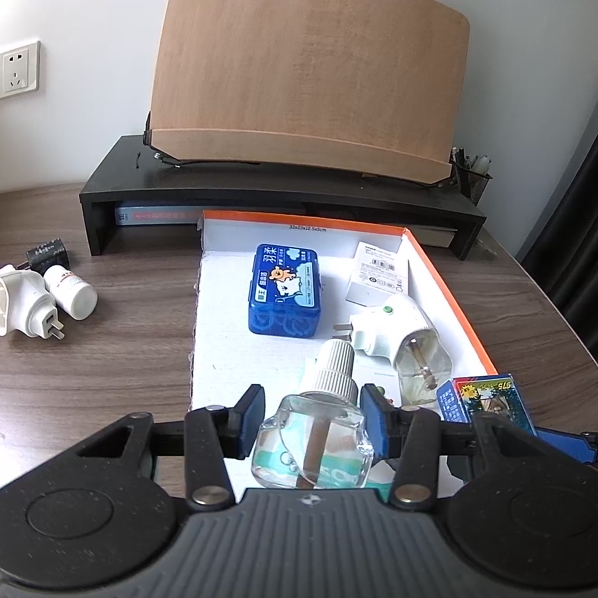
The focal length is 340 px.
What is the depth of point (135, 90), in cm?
36.2
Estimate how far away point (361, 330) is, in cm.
26.7
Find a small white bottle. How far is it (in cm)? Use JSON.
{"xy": [71, 292], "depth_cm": 23.3}
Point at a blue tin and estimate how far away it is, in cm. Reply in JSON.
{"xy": [285, 290], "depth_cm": 28.0}
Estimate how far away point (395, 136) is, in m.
0.385
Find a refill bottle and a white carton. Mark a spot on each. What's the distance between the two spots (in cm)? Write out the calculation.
Refill bottle: pixel (315, 442), depth ≈ 11.5 cm
White carton: pixel (377, 274), depth ≈ 33.3 cm
Offset in the image plane ≈ 10.5 cm
Depth offset = 33.3 - 11.5 = 21.8 cm
Total distance = √(offset in the image plane² + depth offset²) = √(10.5² + 21.8²) = 24.2 cm
